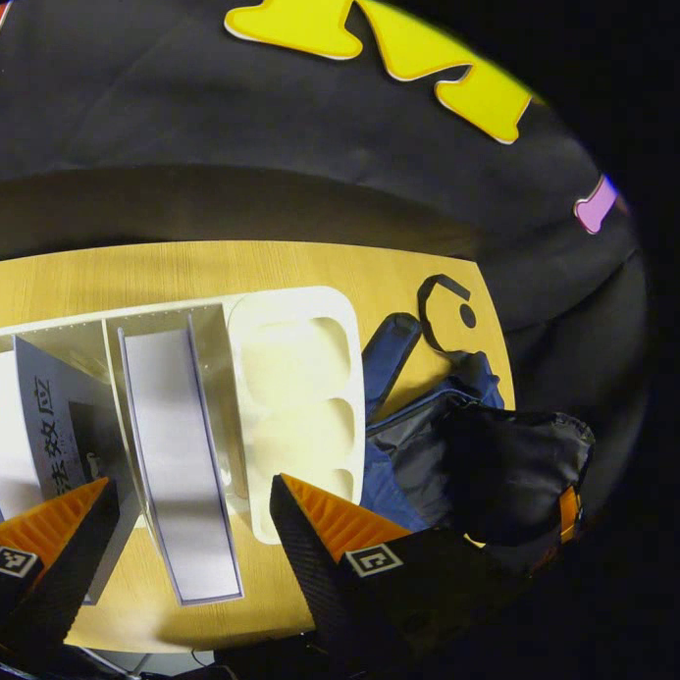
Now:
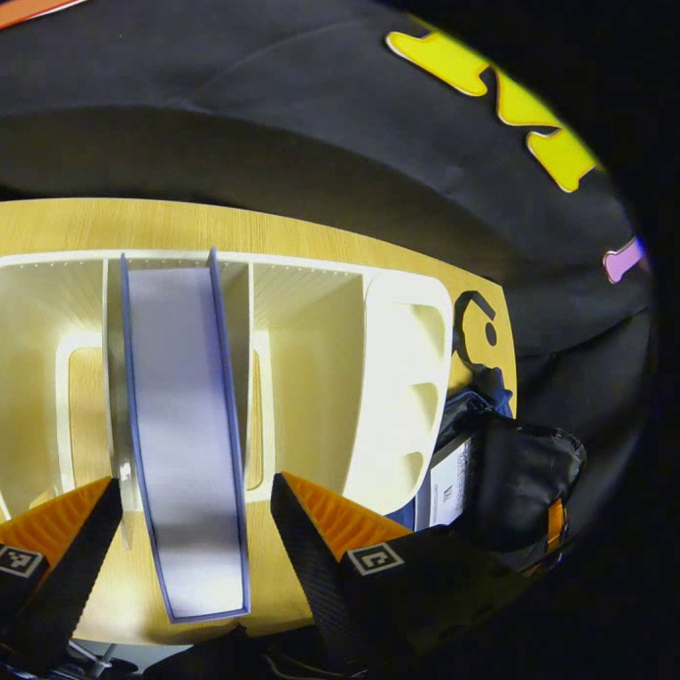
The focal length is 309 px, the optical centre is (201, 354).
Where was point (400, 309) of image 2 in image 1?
[287, 328]
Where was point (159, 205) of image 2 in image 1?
[88, 253]
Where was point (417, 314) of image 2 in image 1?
[320, 326]
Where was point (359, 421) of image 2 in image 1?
[251, 450]
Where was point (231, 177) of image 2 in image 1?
[138, 216]
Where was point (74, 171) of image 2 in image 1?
[6, 236]
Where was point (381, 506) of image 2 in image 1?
hidden
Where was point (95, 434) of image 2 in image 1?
hidden
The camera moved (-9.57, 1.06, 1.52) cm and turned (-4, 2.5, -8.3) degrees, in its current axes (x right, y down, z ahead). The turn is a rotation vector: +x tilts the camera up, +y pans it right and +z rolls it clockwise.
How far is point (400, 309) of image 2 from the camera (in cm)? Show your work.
Match in image 1: (287, 328)
Lens distortion: too large to triangulate
Estimated depth ≈ 20.1 cm
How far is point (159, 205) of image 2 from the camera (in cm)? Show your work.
Match in image 1: (88, 253)
Lens distortion: too large to triangulate
Estimated depth ≈ 37.1 cm
